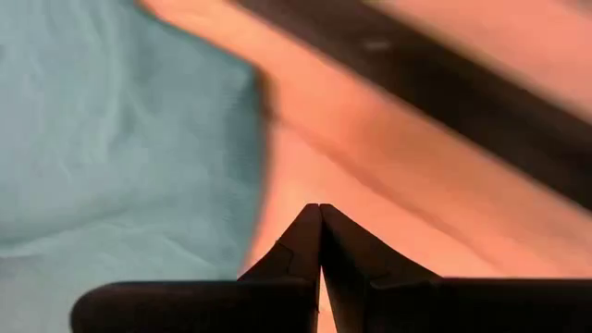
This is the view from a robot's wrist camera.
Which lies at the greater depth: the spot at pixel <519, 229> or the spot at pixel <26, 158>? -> The spot at pixel <26, 158> is the farther one.
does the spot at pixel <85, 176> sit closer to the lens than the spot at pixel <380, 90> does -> no
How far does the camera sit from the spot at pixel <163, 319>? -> That's 1.4 in.
